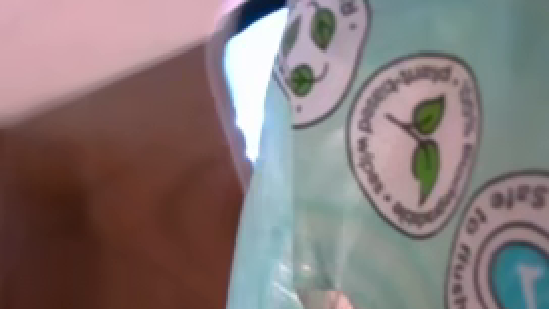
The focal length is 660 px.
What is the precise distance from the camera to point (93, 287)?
1.778 ft

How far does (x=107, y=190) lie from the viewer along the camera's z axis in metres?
0.525

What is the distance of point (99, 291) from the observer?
53.2cm

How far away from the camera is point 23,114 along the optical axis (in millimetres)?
748

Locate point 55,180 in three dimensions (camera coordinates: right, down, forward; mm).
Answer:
(-195, 27, 648)

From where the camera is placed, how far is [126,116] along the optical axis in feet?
1.649

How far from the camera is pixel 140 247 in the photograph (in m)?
0.465

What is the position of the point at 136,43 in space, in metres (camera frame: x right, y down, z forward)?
(-0.081, -0.066, 0.435)

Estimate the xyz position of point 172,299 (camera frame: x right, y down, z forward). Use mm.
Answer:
(-61, 91, 418)

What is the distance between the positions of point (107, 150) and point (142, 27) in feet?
0.502

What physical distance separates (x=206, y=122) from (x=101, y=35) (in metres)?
0.091

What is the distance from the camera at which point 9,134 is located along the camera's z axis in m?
0.811

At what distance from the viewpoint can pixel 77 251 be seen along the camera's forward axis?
0.580 metres

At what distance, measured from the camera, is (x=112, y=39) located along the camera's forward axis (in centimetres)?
43.6
